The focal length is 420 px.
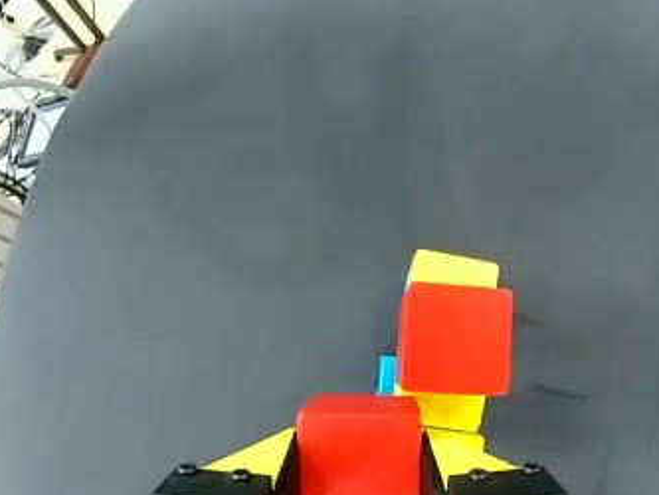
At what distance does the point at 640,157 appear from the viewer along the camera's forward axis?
0.229m

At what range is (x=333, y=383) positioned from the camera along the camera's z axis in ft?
0.719

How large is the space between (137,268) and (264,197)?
3.77 inches

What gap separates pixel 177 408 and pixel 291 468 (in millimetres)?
161

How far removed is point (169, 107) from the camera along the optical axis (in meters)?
0.285

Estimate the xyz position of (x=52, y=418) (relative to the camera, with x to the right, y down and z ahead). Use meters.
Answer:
(-0.205, 0.116, 0.236)

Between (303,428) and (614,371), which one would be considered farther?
(614,371)

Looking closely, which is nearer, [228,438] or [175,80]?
[228,438]

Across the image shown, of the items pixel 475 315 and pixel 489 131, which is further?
pixel 489 131

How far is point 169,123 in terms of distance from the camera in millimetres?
280

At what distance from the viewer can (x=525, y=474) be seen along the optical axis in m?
0.074

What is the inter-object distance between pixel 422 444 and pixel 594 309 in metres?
0.171

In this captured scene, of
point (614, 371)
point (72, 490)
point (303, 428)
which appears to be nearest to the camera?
point (303, 428)

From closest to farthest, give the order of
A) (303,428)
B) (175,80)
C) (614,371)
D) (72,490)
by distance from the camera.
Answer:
(303,428) < (614,371) < (72,490) < (175,80)

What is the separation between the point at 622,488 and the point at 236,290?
26.7 centimetres

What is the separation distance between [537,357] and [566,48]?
23.3 centimetres

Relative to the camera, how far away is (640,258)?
0.695 ft

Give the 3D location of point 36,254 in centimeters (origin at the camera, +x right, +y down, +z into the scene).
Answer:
(-23.2, 0.0, 27.1)

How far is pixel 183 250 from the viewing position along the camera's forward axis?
0.252 meters

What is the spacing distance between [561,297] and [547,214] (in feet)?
0.168

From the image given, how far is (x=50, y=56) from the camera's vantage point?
4.368 feet

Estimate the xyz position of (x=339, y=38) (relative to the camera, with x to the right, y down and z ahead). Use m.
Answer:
(0.004, -0.154, 0.281)

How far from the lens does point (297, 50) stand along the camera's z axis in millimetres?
283
